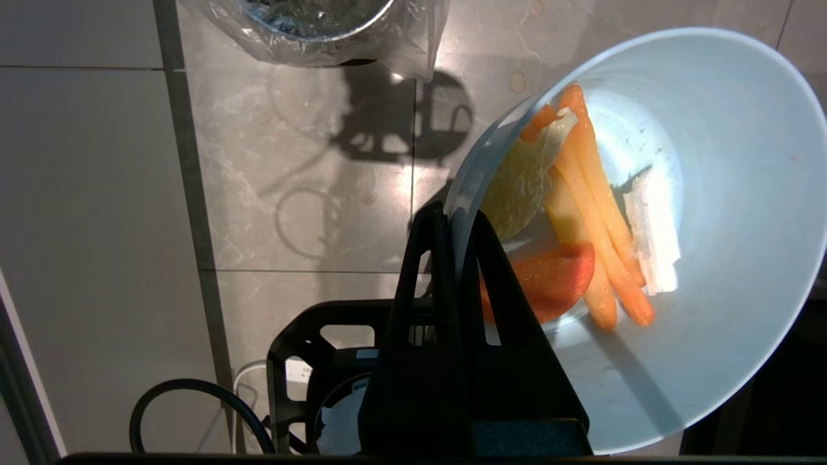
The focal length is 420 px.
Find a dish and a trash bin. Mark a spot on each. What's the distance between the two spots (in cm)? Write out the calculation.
Dish: at (704, 258), depth ≈ 19.9 cm
Trash bin: at (322, 26), depth ≈ 42.2 cm
Offset in the image plane ≈ 32.1 cm
Depth offset = 42.2 − 19.9 = 22.3 cm
Distance = √(offset in the image plane² + depth offset²) = √(32.1² + 22.3²) = 39.1 cm
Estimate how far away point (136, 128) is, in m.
0.52
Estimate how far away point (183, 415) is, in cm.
65.5
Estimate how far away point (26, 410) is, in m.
0.37
